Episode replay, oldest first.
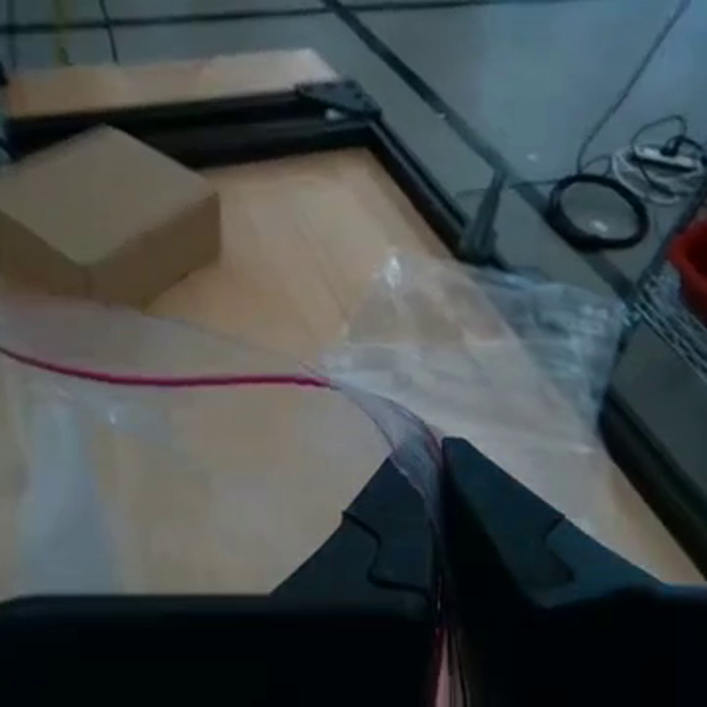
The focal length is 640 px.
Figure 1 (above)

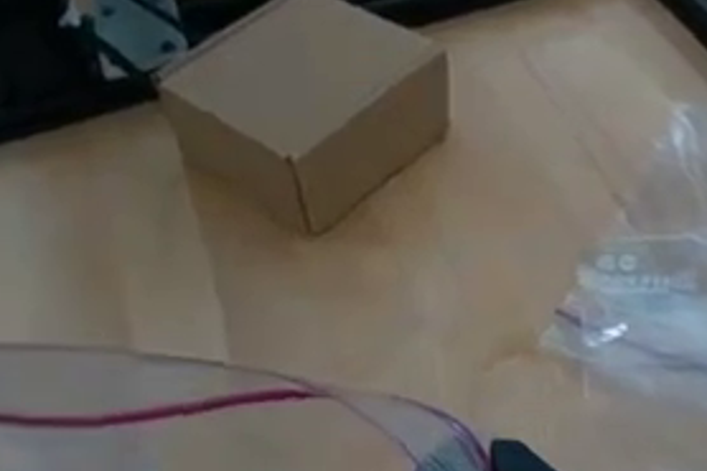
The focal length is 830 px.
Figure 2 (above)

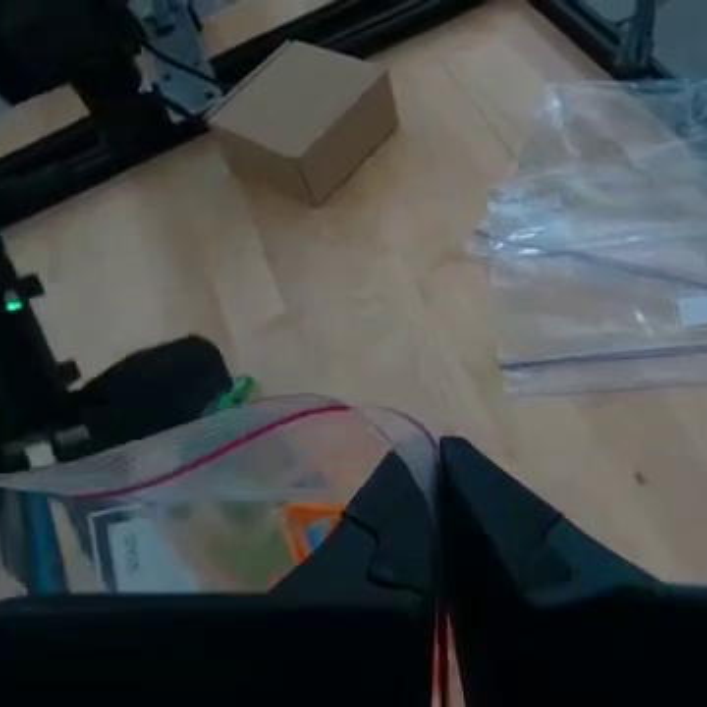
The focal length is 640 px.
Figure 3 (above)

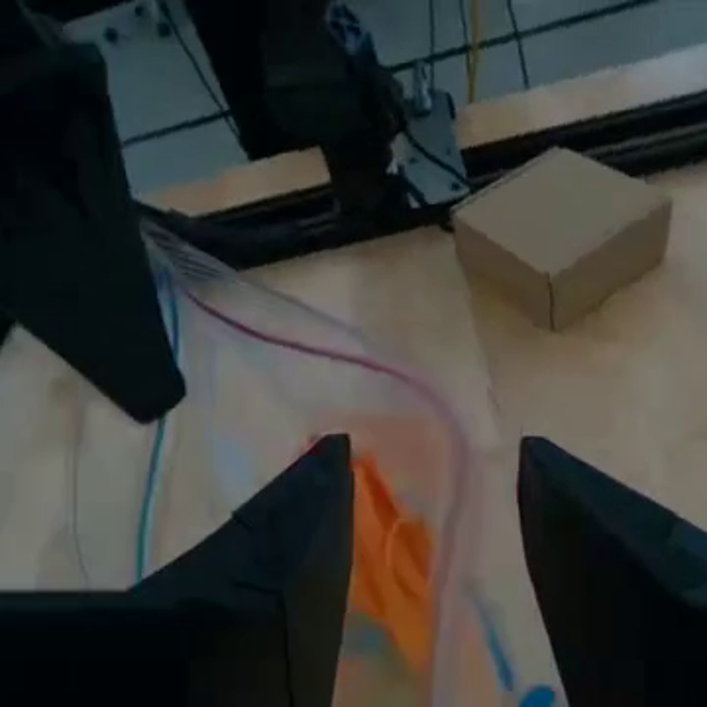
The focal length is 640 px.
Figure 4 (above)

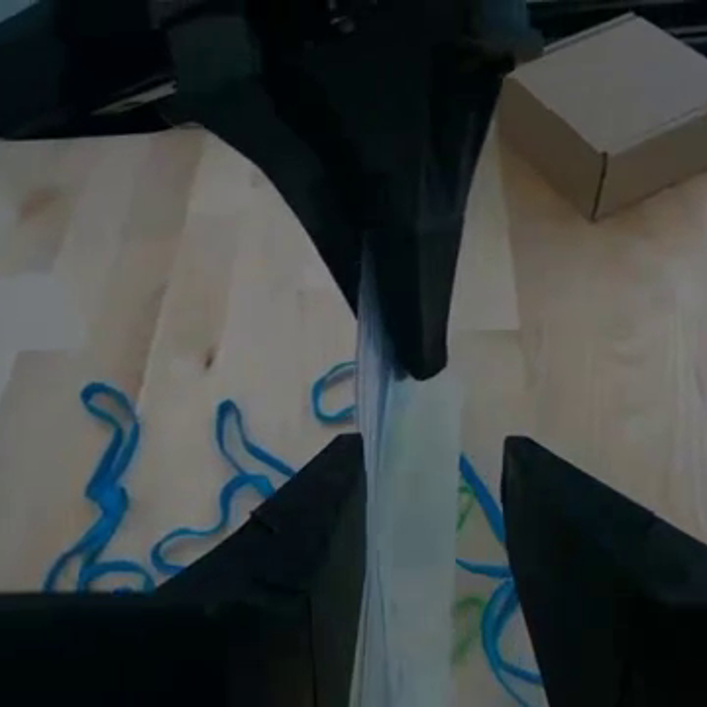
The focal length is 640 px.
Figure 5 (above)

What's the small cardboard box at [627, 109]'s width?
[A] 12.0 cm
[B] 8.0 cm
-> A
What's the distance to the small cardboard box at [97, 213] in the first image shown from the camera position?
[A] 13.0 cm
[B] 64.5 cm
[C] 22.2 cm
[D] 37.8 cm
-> D
